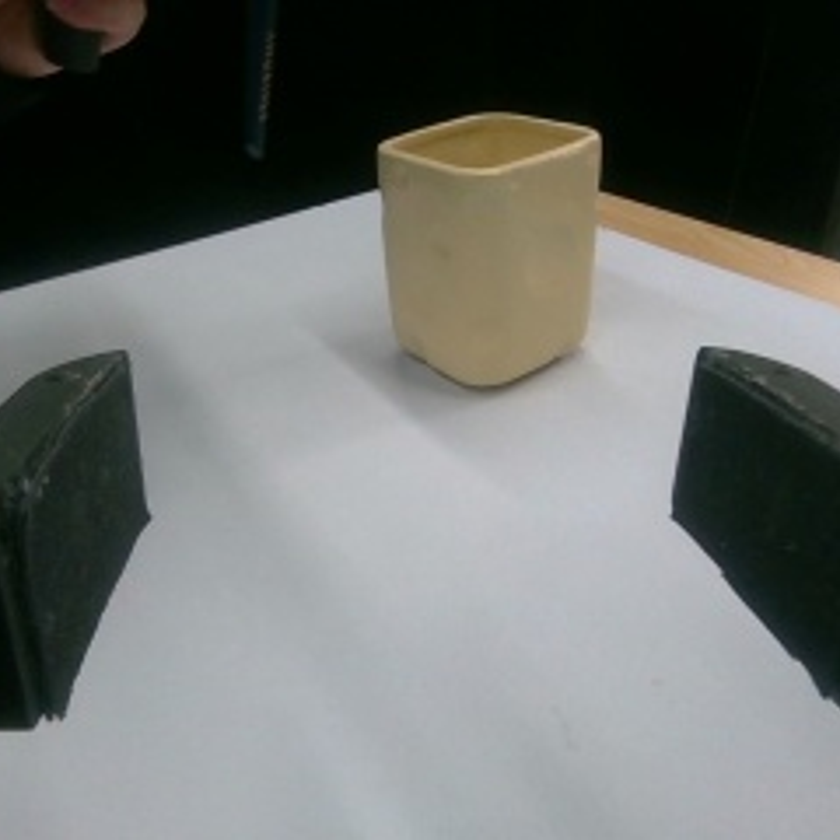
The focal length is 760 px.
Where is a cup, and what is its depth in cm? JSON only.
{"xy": [488, 176], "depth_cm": 31.1}
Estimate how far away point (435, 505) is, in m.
0.311
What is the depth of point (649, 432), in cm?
33.8
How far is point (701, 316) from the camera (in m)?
0.419
